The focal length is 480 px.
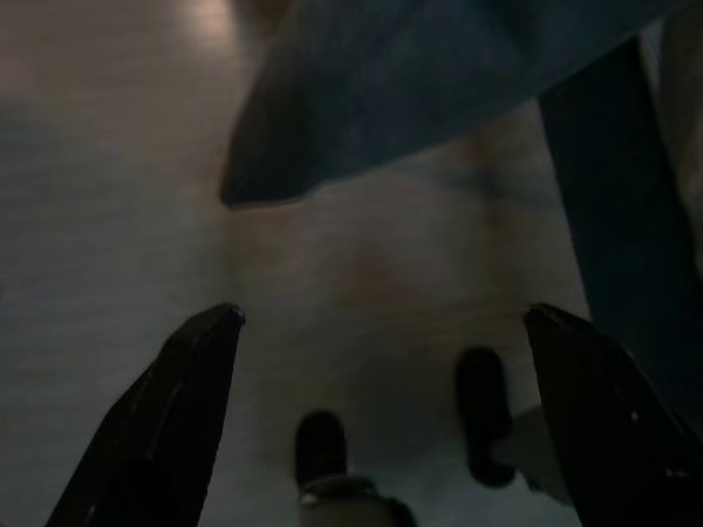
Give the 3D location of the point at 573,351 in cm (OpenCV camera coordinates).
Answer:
(4.1, 1.6, 8.8)

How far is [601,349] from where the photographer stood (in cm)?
8.4

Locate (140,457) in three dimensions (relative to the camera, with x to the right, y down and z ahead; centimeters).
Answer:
(-2.9, 2.7, 6.5)

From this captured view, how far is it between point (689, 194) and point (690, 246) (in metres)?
0.054

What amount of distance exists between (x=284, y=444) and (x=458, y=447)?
0.734 feet

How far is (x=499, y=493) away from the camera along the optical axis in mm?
605

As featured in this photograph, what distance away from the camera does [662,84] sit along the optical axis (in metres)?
0.476

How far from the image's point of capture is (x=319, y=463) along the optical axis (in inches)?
22.32

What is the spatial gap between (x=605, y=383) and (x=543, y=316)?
0.092 feet

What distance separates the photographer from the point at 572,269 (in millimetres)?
665

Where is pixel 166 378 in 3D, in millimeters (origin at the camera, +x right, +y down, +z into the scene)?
(-30, 19, 77)

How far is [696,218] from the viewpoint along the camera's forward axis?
1.522ft

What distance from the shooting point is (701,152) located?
17.39 inches

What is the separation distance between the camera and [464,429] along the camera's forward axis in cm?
61.1

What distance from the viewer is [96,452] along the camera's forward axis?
0.066 meters

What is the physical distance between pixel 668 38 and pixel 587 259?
290mm
